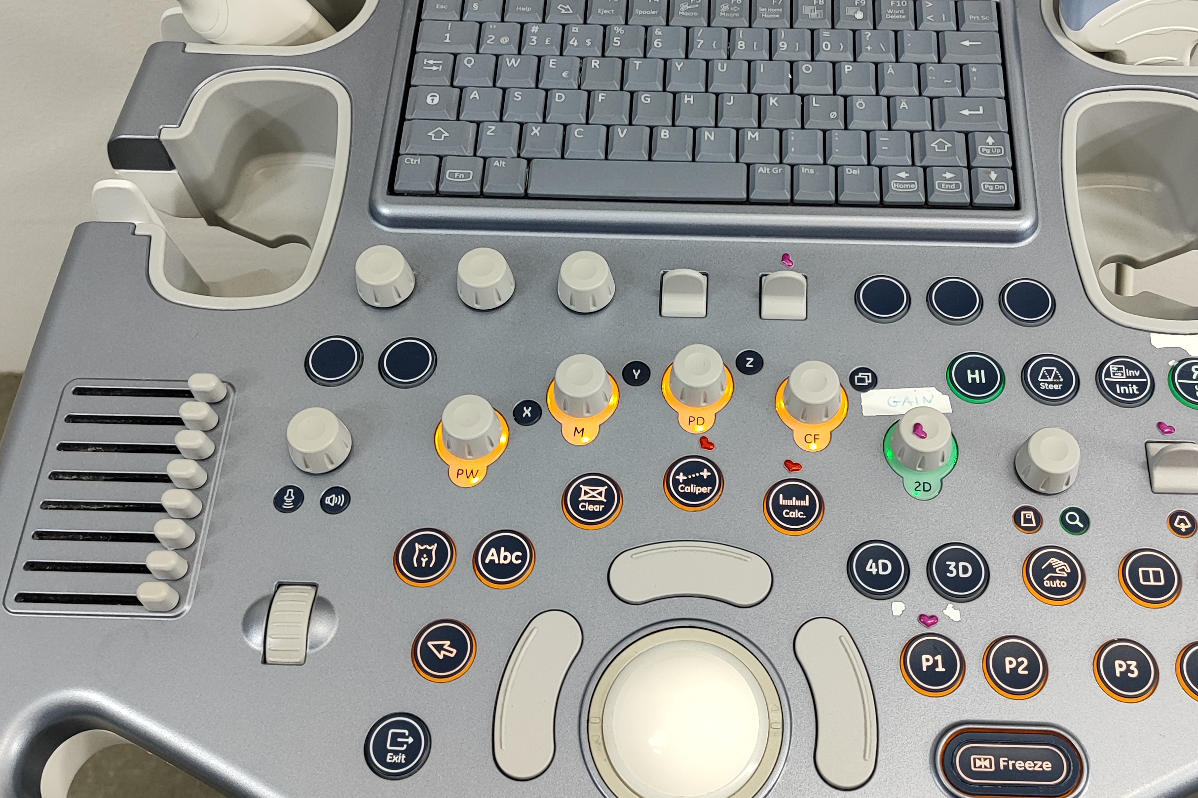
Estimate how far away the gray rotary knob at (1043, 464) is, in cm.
48.1
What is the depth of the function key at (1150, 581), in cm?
46.5
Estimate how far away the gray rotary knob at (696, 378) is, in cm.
49.7
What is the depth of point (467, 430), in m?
0.453
